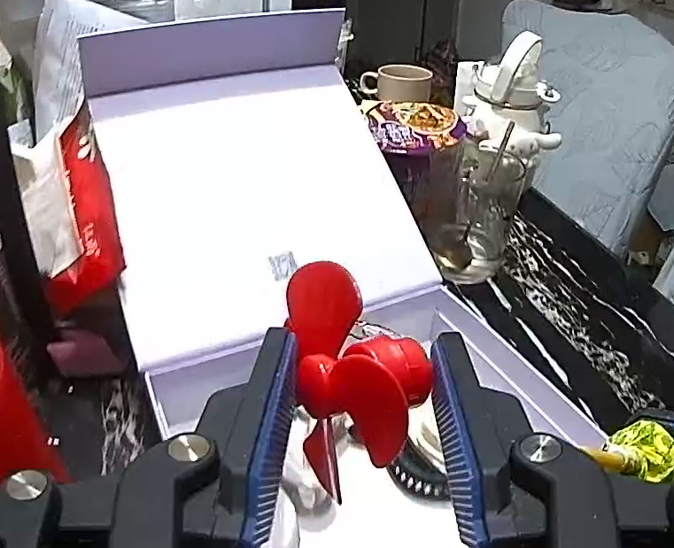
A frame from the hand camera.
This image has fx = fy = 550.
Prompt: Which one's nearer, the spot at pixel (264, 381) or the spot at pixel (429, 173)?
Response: The spot at pixel (264, 381).

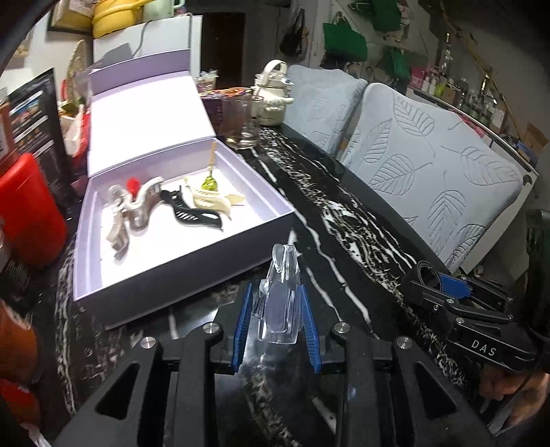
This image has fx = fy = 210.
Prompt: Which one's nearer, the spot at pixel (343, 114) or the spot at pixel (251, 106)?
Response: The spot at pixel (251, 106).

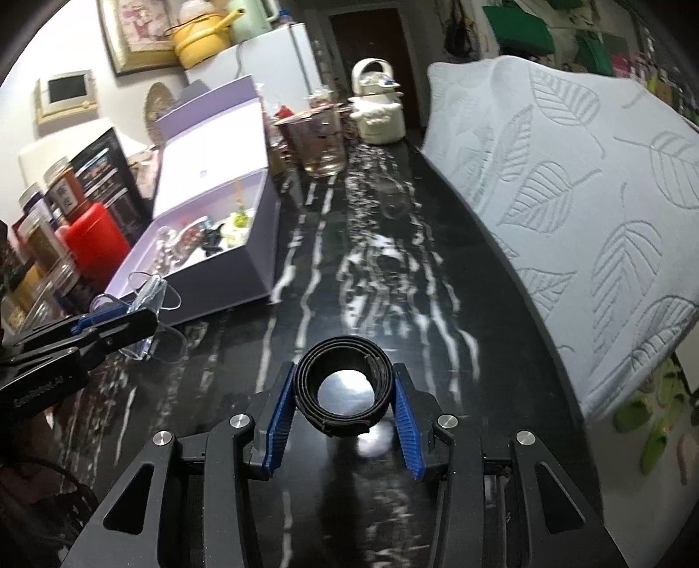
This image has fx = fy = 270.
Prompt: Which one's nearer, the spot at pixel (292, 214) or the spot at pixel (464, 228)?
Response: The spot at pixel (464, 228).

